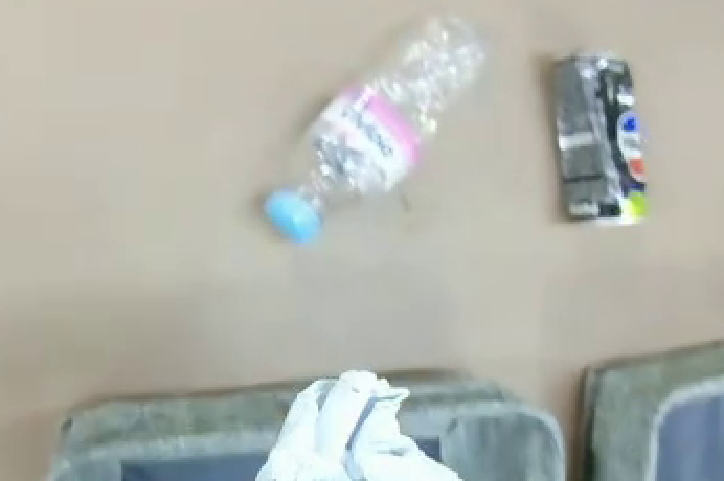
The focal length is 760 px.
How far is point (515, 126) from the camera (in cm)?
46.5
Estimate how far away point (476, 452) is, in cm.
47.0
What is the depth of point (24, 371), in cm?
43.4
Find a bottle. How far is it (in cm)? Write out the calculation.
Pixel: (365, 143)
Endpoints: (340, 95), (414, 169)
Size in the image = √((414 − 340)² + (169 − 95)²) = 105 px
Actual size ≈ 5.9 cm
Depth = focal length × actual size / size in the image = 760 × 5.9 / 105 = 42.7 cm
